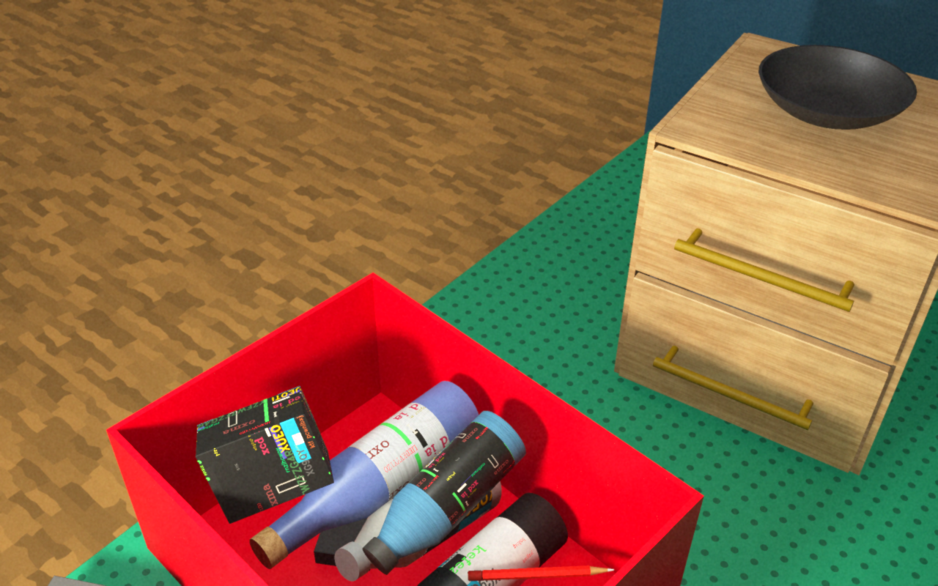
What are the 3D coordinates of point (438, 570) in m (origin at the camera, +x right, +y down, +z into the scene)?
(-0.027, 0.244, 0.849)

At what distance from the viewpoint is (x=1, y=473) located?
1769mm

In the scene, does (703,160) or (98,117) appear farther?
(98,117)

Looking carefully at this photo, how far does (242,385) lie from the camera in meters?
0.912

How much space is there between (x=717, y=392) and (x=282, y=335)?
46.2cm

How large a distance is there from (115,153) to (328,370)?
1849 millimetres

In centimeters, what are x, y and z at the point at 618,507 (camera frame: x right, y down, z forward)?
(13.3, 19.0, 85.6)

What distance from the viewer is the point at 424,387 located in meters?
1.008

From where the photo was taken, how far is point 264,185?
2487 mm

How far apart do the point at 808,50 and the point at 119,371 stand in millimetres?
1504

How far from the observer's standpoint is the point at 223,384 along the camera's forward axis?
2.926 ft

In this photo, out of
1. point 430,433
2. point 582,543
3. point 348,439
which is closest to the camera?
point 430,433

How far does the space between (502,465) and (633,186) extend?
683mm

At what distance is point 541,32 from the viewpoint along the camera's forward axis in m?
3.181

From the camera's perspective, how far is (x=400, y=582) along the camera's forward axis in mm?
900

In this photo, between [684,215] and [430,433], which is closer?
[430,433]

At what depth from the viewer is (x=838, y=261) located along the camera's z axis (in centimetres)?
86.6

